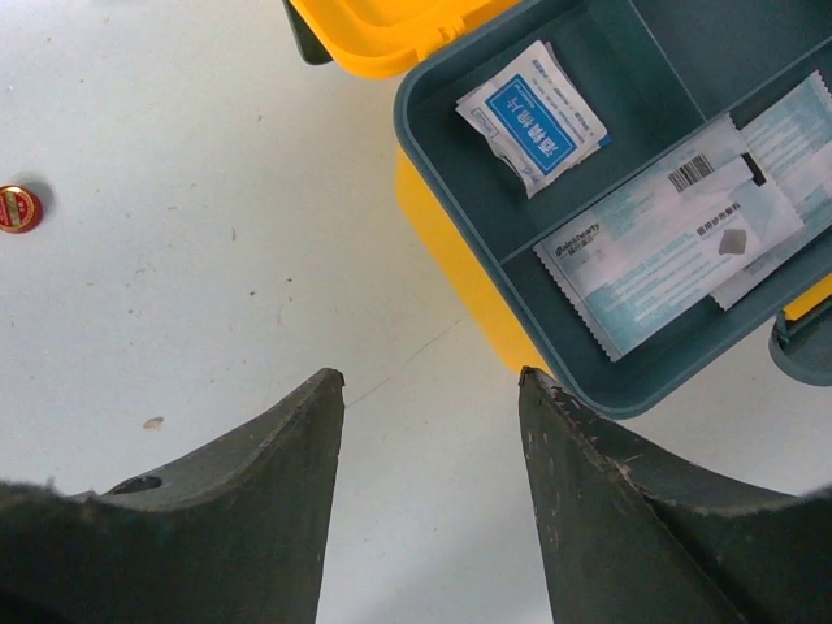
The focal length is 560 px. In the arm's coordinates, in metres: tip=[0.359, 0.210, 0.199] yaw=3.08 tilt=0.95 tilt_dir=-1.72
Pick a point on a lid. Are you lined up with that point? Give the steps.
Lid: pixel (823, 347)
Going straight down, the gripper lands at: (395, 361)
Gap right in the image ≈ 0.167 m
Gap up in the image ≈ 0.007 m
Image right, in the arm's axes = (cos(yaw), sin(yaw)) = (cos(3.08), sin(3.08)) = (-0.998, 0.062)
Image up, in the arm's axes = (-sin(yaw), cos(yaw)) = (-0.062, -0.998)
Move = gap right * image right + gap up * image up = 0.167 * (-0.998, 0.062) + 0.007 * (-0.062, -0.998) = (-0.167, 0.003) m
Target = tip + move = (0.359, 0.210) + (-0.167, 0.003) = (0.192, 0.213) m
Length of the move = sqrt((-0.167)^2 + 0.003^2) = 0.167 m
Lined up (within 0.02 m)? 0.167 >= 0.02, so no
